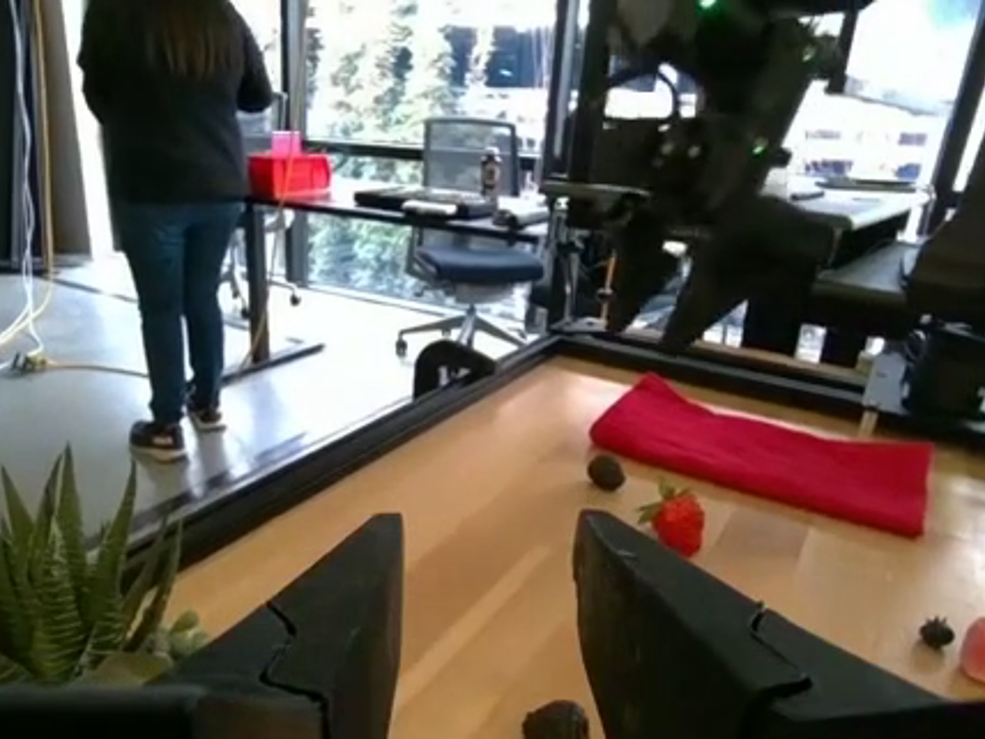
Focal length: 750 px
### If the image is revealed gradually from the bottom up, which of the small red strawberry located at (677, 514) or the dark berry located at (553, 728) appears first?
The dark berry

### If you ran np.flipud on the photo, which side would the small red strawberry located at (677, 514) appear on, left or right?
Right

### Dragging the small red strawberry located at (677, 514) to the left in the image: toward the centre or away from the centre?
Toward the centre

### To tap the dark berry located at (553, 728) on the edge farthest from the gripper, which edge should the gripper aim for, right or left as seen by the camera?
Right

